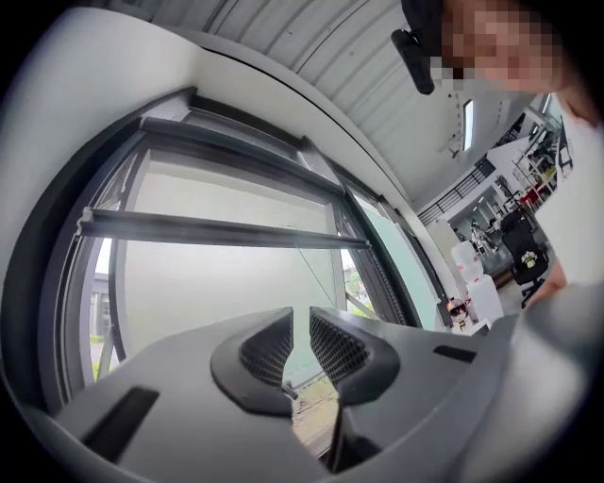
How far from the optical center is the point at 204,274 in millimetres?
344

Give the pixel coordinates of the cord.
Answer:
[311,270]

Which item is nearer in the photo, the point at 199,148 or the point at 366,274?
the point at 199,148

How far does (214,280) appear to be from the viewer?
1.176 feet

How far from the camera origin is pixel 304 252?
0.598 meters

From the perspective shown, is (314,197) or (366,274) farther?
(314,197)

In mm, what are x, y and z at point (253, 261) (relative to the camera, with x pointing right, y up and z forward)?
(-153, -74, 449)

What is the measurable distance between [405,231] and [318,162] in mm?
1777

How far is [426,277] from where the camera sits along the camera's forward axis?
1498 mm

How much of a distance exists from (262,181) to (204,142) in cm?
23.6

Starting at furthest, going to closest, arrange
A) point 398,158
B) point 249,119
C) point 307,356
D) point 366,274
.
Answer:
point 398,158, point 249,119, point 366,274, point 307,356

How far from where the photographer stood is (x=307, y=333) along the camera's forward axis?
0.503 metres

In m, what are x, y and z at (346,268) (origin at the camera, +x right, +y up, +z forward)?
(0.230, -0.144, 0.675)

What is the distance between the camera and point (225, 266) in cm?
38.8

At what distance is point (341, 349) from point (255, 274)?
1.337ft

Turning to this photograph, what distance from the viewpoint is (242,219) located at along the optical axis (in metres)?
0.457

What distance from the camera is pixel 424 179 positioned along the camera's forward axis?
8.198 feet

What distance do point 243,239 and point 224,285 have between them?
21.8 centimetres
